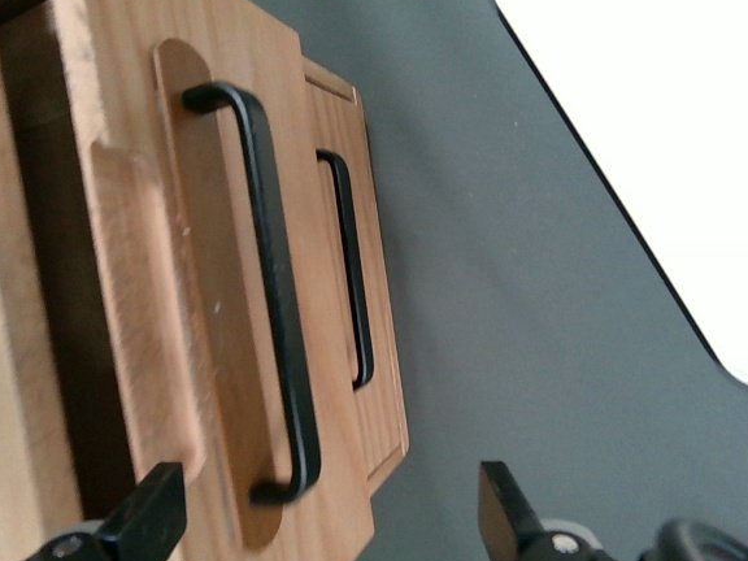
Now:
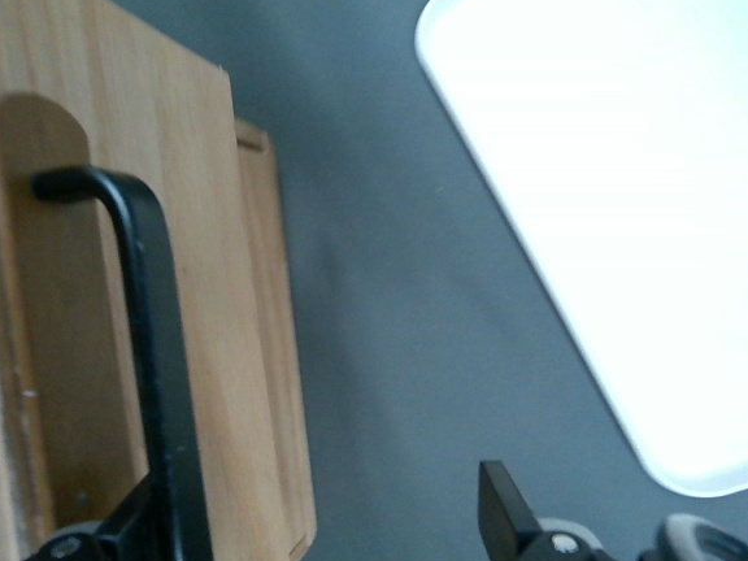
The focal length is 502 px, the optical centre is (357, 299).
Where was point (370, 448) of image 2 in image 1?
[456, 366]
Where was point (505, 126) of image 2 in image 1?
[576, 59]
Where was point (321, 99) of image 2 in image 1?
[403, 52]
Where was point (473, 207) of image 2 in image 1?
[547, 137]
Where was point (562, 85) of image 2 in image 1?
[631, 14]
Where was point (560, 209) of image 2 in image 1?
[631, 131]
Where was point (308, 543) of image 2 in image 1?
[402, 453]
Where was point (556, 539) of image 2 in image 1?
on the gripper
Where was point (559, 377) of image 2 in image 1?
[633, 289]
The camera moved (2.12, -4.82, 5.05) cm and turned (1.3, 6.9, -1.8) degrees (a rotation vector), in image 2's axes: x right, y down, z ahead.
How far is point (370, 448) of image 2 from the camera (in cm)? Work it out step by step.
Same point in image 1: (456, 366)
Lens distortion: small
Corrected for the turn = (456, 366) rotated by (-1.3, -6.9, 1.8) degrees = (392, 379)
Disparity in y = 379 − 448 = -69 px
Pixels from centre = 379 − 299 = 80 px
Depth = (focal length × move down − pixels from centre × move ahead) ÷ disparity = (502 × (-4.82) − 80 × 5.05) ÷ (-69) = (-2419.64 − 404) ÷ (-69) = -2823.64 ÷ (-69) = 40.9 cm
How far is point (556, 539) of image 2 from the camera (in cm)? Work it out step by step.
Same point in image 1: it moves with the camera, so can't triangulate
Depth ≈ 9.6 cm
